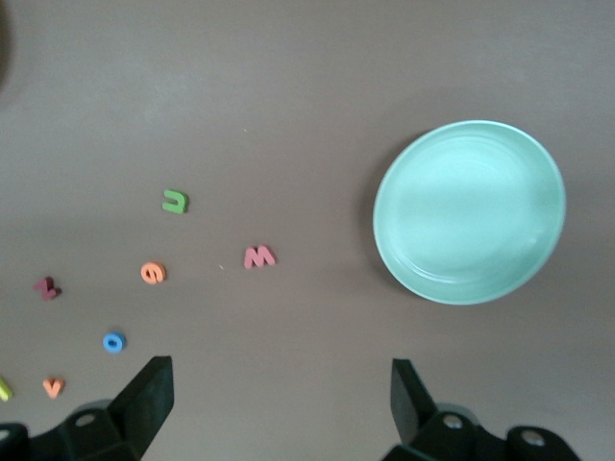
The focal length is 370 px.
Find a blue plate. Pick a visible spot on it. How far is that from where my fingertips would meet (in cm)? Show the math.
Where the fingertips would meet: at (285, 367), depth ≈ 16.4 cm
Blue plate: at (471, 206), depth ≈ 40.7 cm
Forward = object depth - fingertip depth = 40.7 - 16.4 = 24.3 cm
Right of the fingertips ≈ 18.8 cm
Down from the fingertips ≈ -8.8 cm
Total distance = √(forward² + right² + down²) = √(24.3² + 18.8² + (-8.8)²) = 32.0 cm
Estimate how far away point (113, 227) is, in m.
0.431
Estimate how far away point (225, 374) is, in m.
0.479
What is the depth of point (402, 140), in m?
0.397
